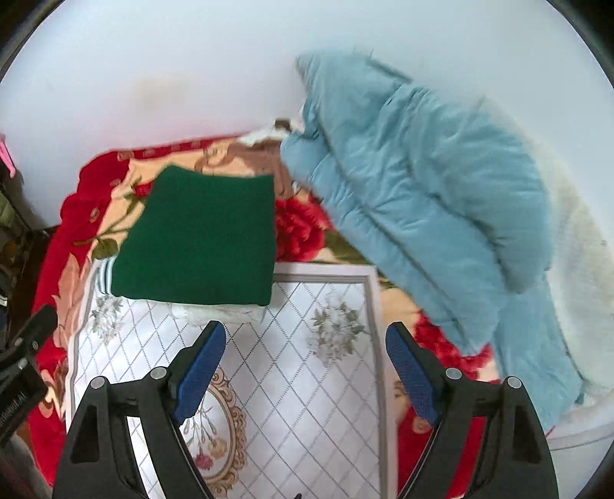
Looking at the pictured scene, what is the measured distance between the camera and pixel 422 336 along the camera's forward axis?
0.664 m

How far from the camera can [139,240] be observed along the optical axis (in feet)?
1.547

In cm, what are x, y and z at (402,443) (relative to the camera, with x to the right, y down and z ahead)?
(25.7, 51.9, 45.1)

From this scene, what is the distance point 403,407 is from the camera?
1.703 ft

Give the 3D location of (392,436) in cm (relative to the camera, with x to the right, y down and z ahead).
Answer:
(22.4, 48.6, 46.0)

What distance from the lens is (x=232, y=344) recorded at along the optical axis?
1.805 feet

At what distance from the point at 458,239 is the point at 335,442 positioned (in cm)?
64.4

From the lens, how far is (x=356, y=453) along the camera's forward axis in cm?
43.5

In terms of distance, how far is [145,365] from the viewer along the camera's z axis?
0.424 metres

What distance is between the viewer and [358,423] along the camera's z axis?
0.486 metres

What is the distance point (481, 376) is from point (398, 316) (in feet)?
1.387

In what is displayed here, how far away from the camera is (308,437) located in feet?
1.466

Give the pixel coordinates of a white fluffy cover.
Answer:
(576,246)
